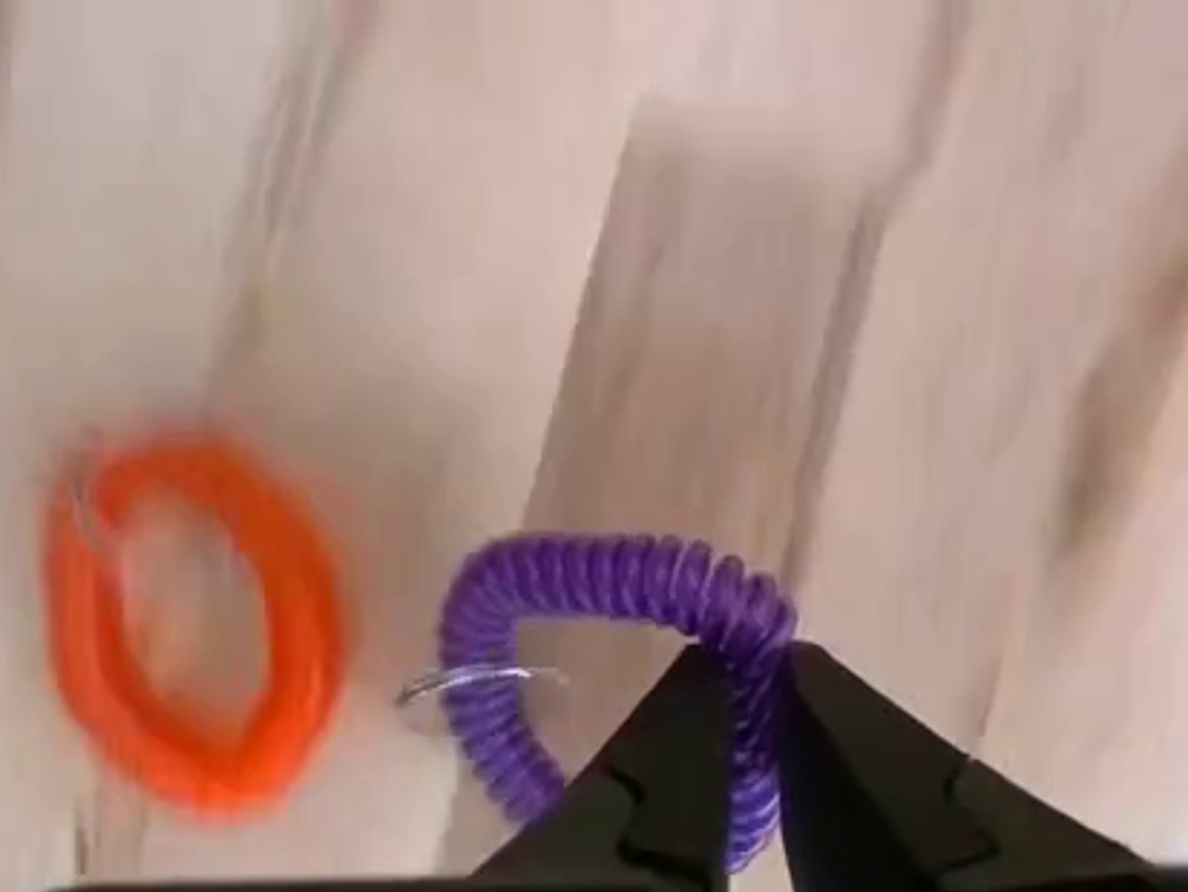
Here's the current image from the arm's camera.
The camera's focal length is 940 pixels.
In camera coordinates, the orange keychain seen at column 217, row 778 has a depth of 13.7 centimeters.
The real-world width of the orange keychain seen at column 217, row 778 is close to 4.0 centimeters.
